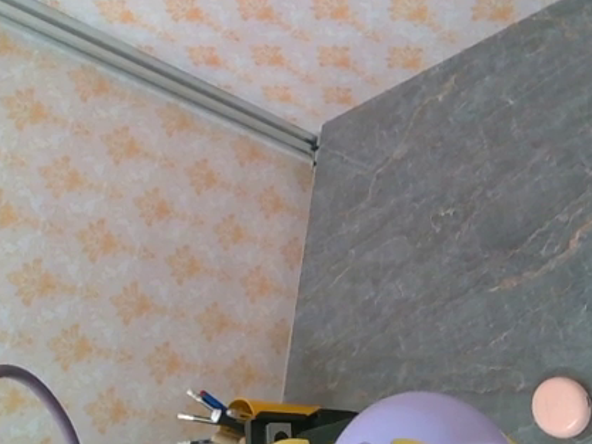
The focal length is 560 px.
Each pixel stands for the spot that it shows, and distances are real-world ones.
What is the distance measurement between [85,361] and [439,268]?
0.467 metres

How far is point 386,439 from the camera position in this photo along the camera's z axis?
0.119m

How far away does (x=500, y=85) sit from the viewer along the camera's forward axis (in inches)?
24.45

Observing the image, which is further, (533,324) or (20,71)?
(20,71)

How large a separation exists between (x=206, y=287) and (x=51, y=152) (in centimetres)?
27.6

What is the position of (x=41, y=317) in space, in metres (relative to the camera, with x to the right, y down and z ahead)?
(-0.315, 0.120, 0.718)

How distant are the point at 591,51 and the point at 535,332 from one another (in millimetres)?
283

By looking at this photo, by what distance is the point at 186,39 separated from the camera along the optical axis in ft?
2.588

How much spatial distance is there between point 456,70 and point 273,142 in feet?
1.191

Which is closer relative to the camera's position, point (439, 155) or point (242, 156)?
point (439, 155)

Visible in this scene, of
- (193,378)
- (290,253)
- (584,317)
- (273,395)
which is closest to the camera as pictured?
(584,317)

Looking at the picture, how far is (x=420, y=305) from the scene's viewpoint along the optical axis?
2.037 feet

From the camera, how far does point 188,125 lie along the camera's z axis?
0.884 meters

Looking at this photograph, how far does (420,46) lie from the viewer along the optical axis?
2.308ft

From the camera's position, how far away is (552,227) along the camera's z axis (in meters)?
0.506

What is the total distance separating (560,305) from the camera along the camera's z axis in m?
0.476

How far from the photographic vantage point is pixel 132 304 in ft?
2.571

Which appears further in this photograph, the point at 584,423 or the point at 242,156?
the point at 242,156

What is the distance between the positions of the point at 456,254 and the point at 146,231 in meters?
0.445

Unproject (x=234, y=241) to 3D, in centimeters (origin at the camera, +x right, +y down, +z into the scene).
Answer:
(-9.4, 3.2, 89.1)

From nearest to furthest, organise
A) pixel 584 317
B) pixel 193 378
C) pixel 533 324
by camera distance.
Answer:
pixel 584 317 → pixel 533 324 → pixel 193 378

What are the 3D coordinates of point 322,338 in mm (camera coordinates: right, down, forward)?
(38, 161, 758)

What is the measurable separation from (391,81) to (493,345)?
16.52 inches
